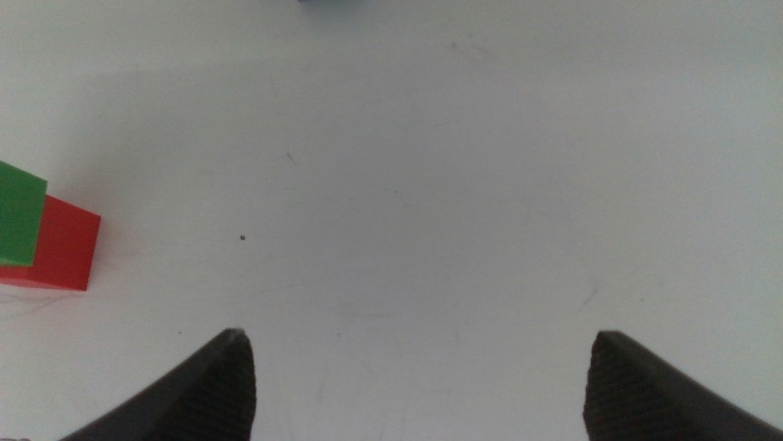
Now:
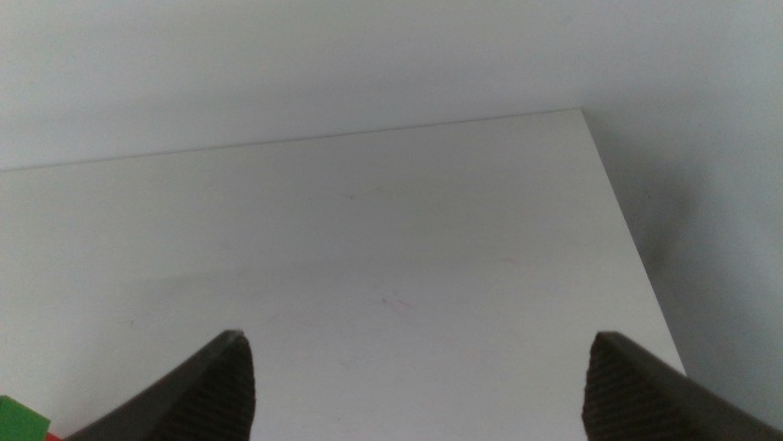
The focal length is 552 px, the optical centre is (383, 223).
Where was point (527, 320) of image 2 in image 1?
[652, 64]
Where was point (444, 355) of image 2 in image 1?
[533, 110]
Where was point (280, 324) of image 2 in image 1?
[319, 68]
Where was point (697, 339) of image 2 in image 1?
out of view
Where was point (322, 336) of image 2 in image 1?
[373, 84]
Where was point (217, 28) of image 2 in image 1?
out of view
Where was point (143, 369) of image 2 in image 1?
[156, 121]
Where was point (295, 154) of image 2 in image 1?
out of view
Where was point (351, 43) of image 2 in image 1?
out of view
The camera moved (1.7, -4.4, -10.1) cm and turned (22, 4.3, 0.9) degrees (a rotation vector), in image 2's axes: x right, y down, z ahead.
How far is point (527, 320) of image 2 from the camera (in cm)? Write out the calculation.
In image 1: (652, 64)
Lens distortion: small
Without the rotation = (652, 64) rotated by (-22, -4.3, -0.9) degrees = (593, 278)
Parallax in x = 593 - 527 = 66 px
Pixels from centre = 593 - 383 = 210 px
Depth = (focal length * move right - pixels from centre * move ahead) / parallax = (552 * 1.7 - 210 * (-10.1)) / 66 = (938.4 - (-2121)) / 66 = 3059.4 / 66 = 46.4 cm
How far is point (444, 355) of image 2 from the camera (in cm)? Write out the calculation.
In image 1: (533, 110)
Lens distortion: small
Without the rotation = (533, 110) rotated by (-22, -4.3, -0.9) degrees = (488, 323)
Parallax in x = 488 - 444 = 44 px
Pixels from centre = 488 - 383 = 105 px
Depth = (focal length * move right - pixels from centre * move ahead) / parallax = (552 * 1.7 - 105 * (-10.1)) / 44 = (938.4 - (-1060.5)) / 44 = 1998.9 / 44 = 45.4 cm
